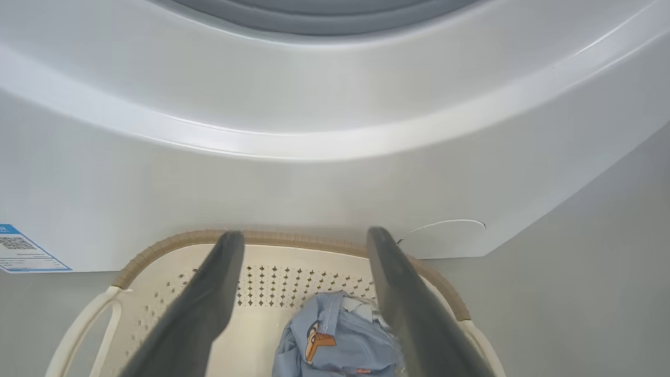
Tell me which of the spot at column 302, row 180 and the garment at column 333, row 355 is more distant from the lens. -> The garment at column 333, row 355.
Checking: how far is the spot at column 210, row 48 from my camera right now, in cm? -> Estimated at 15.7 centimetres.
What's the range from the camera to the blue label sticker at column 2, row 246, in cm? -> 25.4 centimetres, roughly.
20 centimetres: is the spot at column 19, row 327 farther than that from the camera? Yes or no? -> Yes.
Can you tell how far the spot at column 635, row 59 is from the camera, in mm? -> The spot at column 635, row 59 sits about 183 millimetres away.
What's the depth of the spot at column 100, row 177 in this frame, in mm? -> 200 millimetres from the camera.
